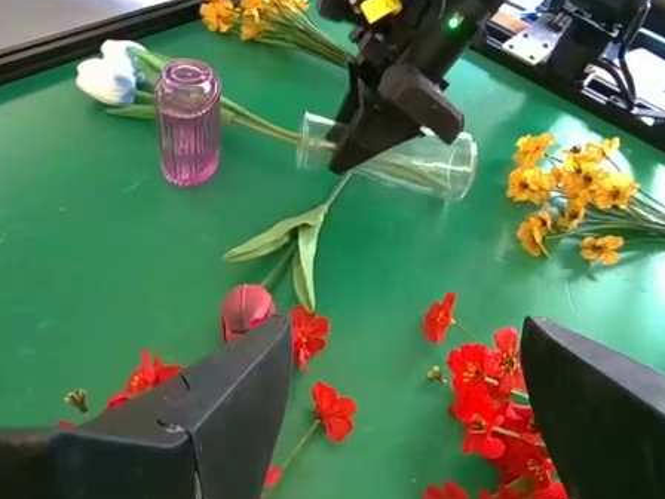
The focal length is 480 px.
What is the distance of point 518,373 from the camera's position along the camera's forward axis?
9.1 cm

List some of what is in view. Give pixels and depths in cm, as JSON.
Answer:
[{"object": "red tulip bud", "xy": [248, 309], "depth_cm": 29.7}, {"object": "pink ribbed vase", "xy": [184, 121], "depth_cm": 34.6}]

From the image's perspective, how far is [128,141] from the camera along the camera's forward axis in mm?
411

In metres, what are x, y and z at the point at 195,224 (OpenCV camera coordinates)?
(-0.104, -0.018, 0.368)

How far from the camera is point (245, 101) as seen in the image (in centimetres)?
47.7

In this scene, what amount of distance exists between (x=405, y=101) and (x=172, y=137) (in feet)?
0.566

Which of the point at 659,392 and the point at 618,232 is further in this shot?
the point at 618,232

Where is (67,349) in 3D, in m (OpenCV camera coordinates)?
(-0.157, 0.060, 0.289)

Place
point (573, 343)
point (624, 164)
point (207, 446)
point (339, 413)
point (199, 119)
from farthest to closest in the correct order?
point (624, 164)
point (199, 119)
point (339, 413)
point (573, 343)
point (207, 446)

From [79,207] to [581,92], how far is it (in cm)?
58.1

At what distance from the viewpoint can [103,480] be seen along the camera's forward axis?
0.041 metres

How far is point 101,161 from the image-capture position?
1.284 feet

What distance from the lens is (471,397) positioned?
0.299 metres

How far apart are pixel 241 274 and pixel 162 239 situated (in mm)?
63

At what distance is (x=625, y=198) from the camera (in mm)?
389

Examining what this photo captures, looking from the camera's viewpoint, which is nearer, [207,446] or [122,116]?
[207,446]

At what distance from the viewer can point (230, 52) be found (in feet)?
1.737

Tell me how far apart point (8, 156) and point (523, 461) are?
423 mm
